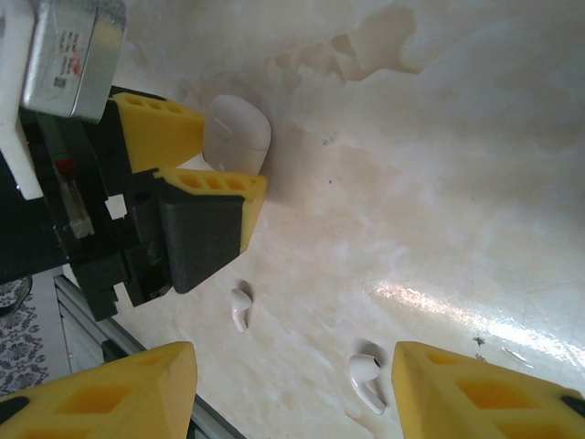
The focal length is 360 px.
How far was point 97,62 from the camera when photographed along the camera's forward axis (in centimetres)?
11.3

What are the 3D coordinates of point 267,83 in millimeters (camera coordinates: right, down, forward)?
(-14, -76, 196)

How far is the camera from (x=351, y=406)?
0.20 m

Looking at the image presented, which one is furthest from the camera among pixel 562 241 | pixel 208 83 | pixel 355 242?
pixel 208 83

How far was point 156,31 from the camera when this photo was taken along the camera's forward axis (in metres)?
0.26

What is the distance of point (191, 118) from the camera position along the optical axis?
0.21m

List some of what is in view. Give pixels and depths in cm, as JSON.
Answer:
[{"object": "case", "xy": [236, 135], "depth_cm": 19.4}]

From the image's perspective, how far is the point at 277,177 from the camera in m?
0.20

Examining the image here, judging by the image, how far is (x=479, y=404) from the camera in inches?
2.81

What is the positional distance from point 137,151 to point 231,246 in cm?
8.0

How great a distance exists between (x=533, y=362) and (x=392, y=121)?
0.358ft

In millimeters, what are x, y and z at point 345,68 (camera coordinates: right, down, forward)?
(24, -71, 163)

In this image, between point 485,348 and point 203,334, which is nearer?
point 485,348

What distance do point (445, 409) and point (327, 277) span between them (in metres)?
0.13

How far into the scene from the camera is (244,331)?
25.8 cm

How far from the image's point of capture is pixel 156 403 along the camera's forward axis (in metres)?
0.07

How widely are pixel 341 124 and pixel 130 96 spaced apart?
4.47 inches

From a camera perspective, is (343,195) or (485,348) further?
(343,195)
